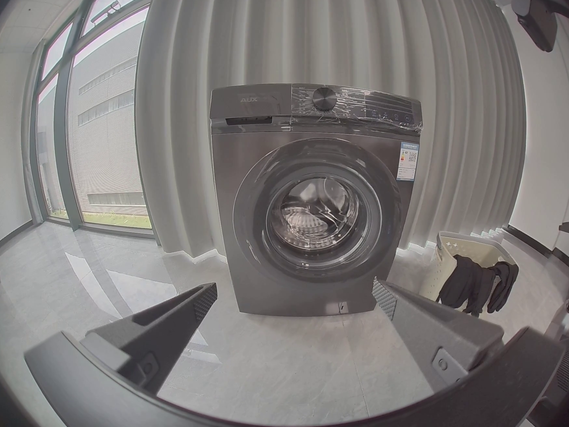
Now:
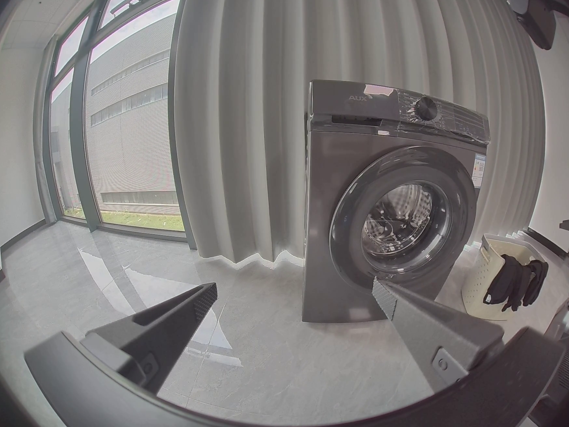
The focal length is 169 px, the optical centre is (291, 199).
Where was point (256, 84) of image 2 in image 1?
[203, 91]
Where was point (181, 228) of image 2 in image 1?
[149, 226]
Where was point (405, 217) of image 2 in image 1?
[324, 212]
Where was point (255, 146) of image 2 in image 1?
[203, 148]
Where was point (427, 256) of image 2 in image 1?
[350, 253]
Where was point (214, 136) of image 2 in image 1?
[169, 140]
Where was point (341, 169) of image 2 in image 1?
[240, 167]
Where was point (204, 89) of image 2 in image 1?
[161, 98]
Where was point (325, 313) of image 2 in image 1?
[257, 305]
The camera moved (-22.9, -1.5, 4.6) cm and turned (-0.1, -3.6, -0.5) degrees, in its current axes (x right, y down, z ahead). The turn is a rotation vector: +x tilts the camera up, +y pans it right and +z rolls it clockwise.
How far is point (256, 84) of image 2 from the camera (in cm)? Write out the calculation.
Match in image 1: (203, 91)
Lens distortion: too large to triangulate
Depth ≈ 67.1 cm
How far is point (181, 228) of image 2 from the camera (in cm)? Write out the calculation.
Match in image 1: (149, 226)
Lens distortion: too large to triangulate
Depth ≈ 124.3 cm
